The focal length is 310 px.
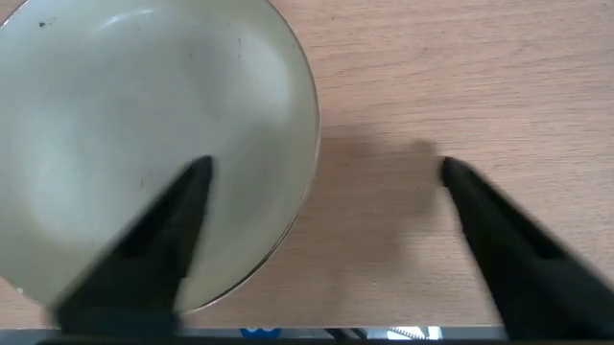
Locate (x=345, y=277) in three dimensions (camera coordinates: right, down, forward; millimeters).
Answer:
(18, 49, 146)

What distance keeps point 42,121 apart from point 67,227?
5.4 cm

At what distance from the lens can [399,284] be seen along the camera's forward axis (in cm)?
14.4

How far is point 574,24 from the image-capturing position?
5.52 inches

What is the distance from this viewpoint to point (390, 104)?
0.143 meters

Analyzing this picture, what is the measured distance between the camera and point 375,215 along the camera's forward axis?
14.4 centimetres

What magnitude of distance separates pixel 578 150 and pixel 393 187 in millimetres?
79

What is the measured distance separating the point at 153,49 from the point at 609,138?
21.0cm

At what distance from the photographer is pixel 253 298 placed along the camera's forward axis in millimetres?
150

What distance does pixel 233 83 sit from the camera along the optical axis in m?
0.149

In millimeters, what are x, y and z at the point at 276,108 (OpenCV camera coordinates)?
(-14, -29, 145)

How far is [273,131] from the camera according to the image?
0.147 meters

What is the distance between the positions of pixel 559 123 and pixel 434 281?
0.088 meters

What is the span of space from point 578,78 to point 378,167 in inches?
3.78

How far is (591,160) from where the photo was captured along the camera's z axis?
132mm

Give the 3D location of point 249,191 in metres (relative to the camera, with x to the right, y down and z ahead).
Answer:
(-0.027, 0.009, 0.149)

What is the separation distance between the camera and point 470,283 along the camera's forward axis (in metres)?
0.141

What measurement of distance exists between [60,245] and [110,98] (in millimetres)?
75
